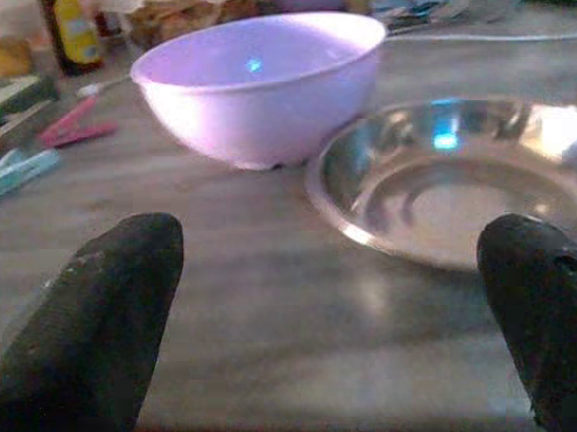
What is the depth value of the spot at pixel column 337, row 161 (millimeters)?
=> Roughly 236 millimeters from the viewpoint.
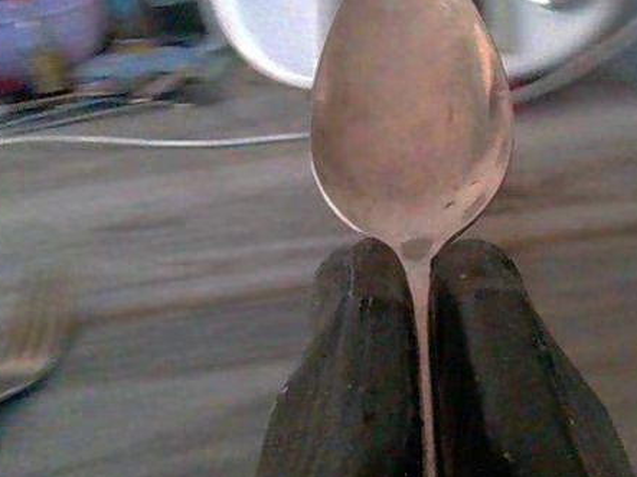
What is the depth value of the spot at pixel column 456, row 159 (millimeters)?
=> Roughly 117 millimeters from the viewpoint.
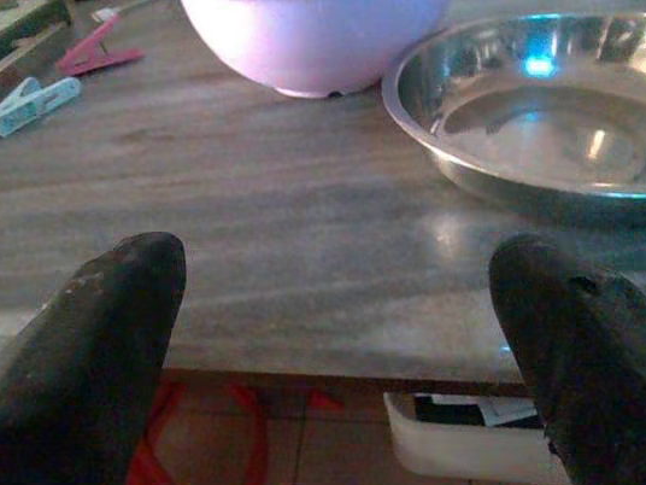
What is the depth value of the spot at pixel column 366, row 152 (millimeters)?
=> Roughly 212 millimeters from the viewpoint.
